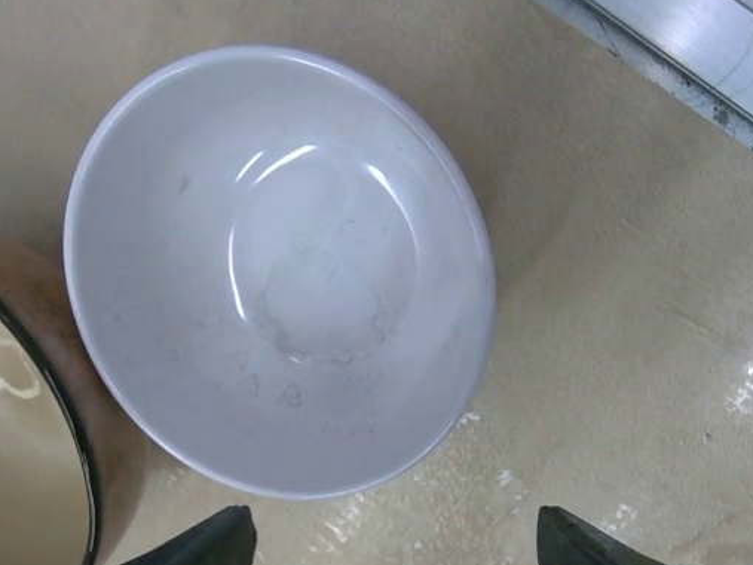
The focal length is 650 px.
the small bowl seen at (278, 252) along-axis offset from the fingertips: 0.08 metres
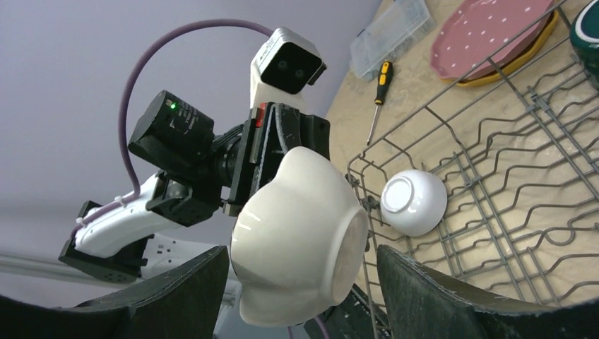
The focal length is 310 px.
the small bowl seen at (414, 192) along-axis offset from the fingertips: 0.24 metres
